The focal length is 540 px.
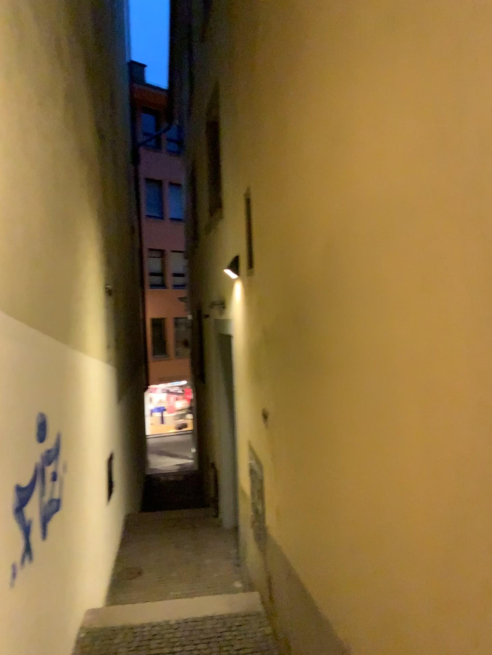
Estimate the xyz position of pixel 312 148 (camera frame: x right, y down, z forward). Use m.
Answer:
(0.27, -0.69, 2.17)

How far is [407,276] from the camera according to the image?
1391mm

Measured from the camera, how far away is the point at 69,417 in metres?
3.33

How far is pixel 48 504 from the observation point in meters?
2.77

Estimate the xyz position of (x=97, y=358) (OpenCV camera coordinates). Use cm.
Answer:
(-126, 32, 460)

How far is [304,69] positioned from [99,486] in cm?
343

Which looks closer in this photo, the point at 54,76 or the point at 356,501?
the point at 356,501

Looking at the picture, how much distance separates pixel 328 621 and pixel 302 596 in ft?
2.31

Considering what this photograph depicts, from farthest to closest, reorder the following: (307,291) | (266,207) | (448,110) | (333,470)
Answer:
(266,207), (307,291), (333,470), (448,110)

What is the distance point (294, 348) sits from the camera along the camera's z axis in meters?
2.83

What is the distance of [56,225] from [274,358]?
60.2 inches

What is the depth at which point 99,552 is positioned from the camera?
171 inches

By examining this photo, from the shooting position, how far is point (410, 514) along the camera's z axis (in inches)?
56.7

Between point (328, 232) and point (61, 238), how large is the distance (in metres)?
1.93

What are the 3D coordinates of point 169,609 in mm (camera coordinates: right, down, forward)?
(-572, 2181, 4074)

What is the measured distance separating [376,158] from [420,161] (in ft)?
1.01

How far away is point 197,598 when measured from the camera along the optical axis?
420 cm

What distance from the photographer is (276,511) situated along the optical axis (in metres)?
3.25

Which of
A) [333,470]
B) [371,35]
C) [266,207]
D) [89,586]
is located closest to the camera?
[371,35]

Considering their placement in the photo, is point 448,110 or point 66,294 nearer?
point 448,110

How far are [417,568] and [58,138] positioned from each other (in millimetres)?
2944

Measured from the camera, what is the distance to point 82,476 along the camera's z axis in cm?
374

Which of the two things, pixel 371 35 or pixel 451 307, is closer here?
pixel 451 307
